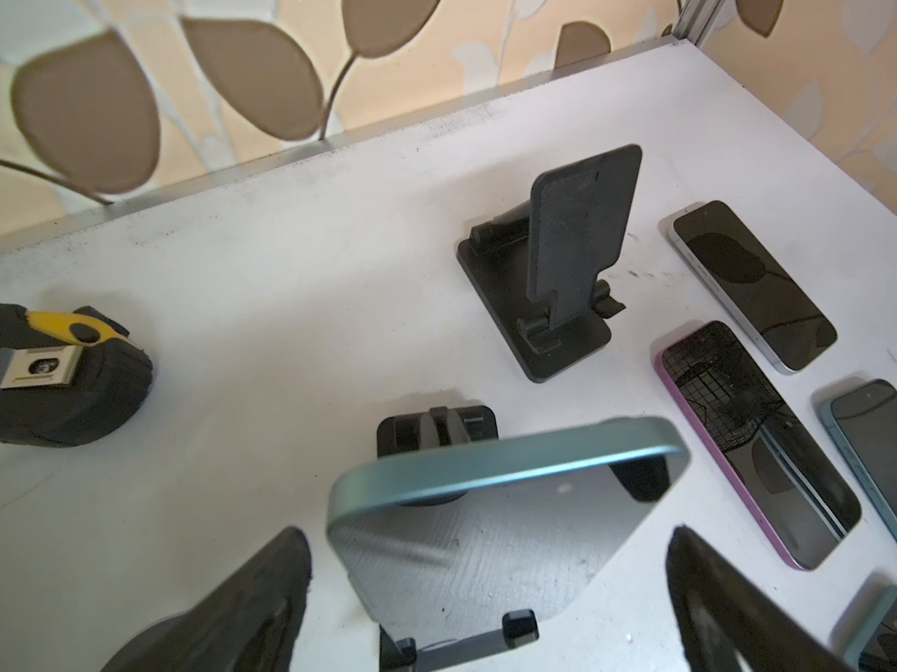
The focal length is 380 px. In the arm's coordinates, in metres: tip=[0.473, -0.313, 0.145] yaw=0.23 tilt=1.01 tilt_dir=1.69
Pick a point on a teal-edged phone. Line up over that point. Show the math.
Teal-edged phone: pixel (495, 511)
Spot straight below the gripper: (487, 551)
Offset right in the image ~ -0.003 m
Offset up in the image ~ 0.005 m
Image right, in the arm's axes = (cos(yaw), sin(yaw)) = (cos(0.23), sin(0.23)) = (0.974, 0.228)
Image up, in the arm's axes = (-sin(yaw), cos(yaw)) = (-0.228, 0.974)
Move = offset right * image right + offset up * image up = -0.003 * (0.974, 0.228) + 0.005 * (-0.228, 0.974) = (-0.004, 0.004) m
Goal = tip + move = (0.473, -0.313) + (-0.004, 0.004) = (0.469, -0.309) m
Length of the move = sqrt((-0.004)**2 + 0.004**2) = 0.006 m
Lined up before the move (within 0.02 m)? 0.006 < 0.02, so yes
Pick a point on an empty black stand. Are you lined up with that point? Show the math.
Empty black stand: pixel (576, 250)
Spot straight below the gripper: (487, 551)
Offset right in the image ~ 0.058 m
Offset up in the image ~ 0.137 m
Image right, in the arm's axes = (cos(yaw), sin(yaw)) = (cos(0.23), sin(0.23)) = (0.974, 0.228)
Image up, in the arm's axes = (-sin(yaw), cos(yaw)) = (-0.228, 0.974)
Move = offset right * image right + offset up * image up = 0.058 * (0.974, 0.228) + 0.137 * (-0.228, 0.974) = (0.025, 0.147) m
Goal = tip + move = (0.473, -0.313) + (0.025, 0.147) = (0.498, -0.166) m
Length of the move = sqrt(0.025**2 + 0.147**2) = 0.149 m
Lined up (within 0.02 m)? 0.149 >= 0.02, so no
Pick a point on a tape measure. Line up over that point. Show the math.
Tape measure: pixel (52, 385)
Spot straight below the gripper: (487, 551)
Offset right in the image ~ -0.189 m
Offset up in the image ~ 0.068 m
Image right, in the arm's axes = (cos(yaw), sin(yaw)) = (cos(0.23), sin(0.23)) = (0.974, 0.228)
Image up, in the arm's axes = (-sin(yaw), cos(yaw)) = (-0.228, 0.974)
Move = offset right * image right + offset up * image up = -0.189 * (0.974, 0.228) + 0.068 * (-0.228, 0.974) = (-0.200, 0.023) m
Goal = tip + move = (0.473, -0.313) + (-0.200, 0.023) = (0.273, -0.290) m
Length of the move = sqrt((-0.200)**2 + 0.023**2) = 0.201 m
Lined up before the move (within 0.02 m)? 0.201 >= 0.02, so no
